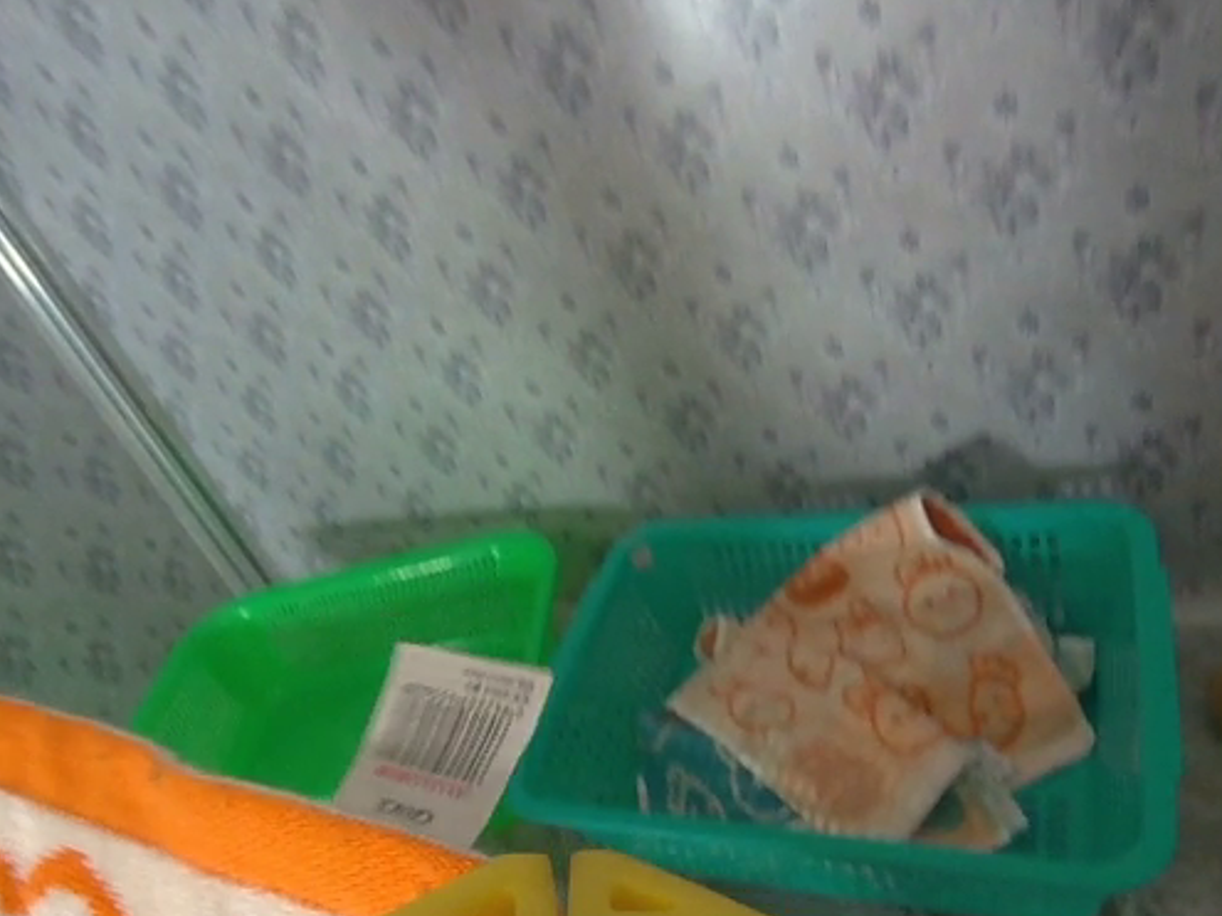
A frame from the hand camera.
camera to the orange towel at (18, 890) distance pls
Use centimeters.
17
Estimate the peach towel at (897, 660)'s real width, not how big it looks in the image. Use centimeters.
20
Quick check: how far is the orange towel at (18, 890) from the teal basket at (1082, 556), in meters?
0.60
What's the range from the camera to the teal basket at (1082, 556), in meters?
0.59
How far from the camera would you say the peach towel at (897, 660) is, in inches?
24
